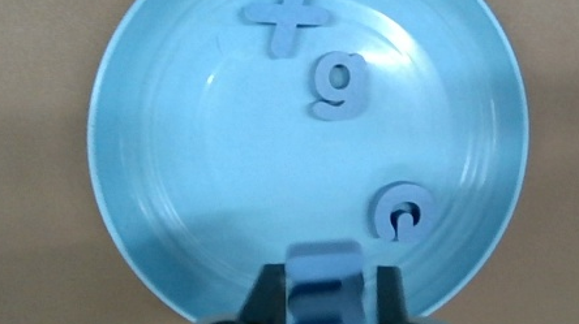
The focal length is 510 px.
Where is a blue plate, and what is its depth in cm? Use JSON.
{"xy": [224, 171], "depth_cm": 24.2}
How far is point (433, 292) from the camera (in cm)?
24.9
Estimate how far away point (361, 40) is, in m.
0.246
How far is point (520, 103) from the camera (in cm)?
24.0
